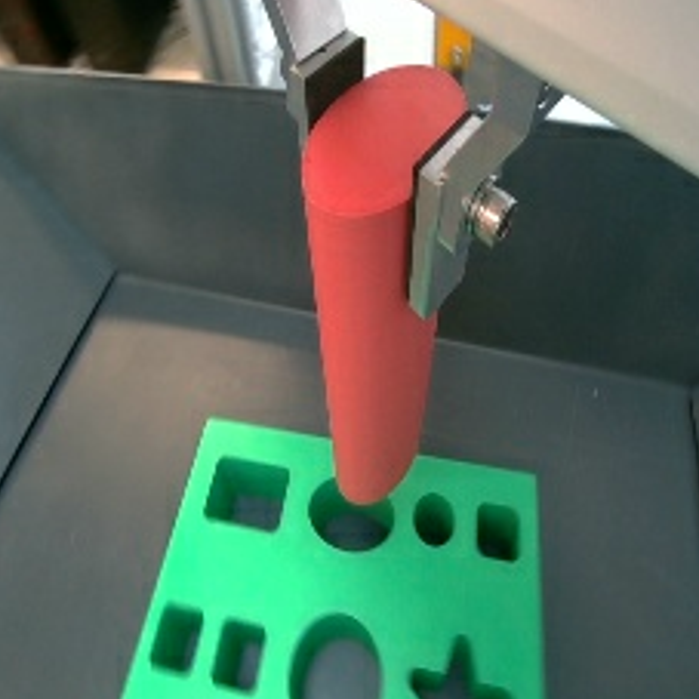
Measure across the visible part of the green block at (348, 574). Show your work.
Real span ≈ 23.1 cm
Opposite edges: (161, 574), (537, 574)
Span in the image = 537 - 161 = 376 px
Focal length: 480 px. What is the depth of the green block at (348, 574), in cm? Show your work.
Distance = focal length * real span / span in the image = 480 * 23.1 / 376 = 29.5 cm
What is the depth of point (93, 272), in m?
0.47
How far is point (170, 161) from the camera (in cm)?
40.2
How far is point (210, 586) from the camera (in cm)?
29.4
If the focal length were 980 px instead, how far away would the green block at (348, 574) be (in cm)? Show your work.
Distance = focal length * real span / span in the image = 980 * 23.1 / 376 = 60.2 cm
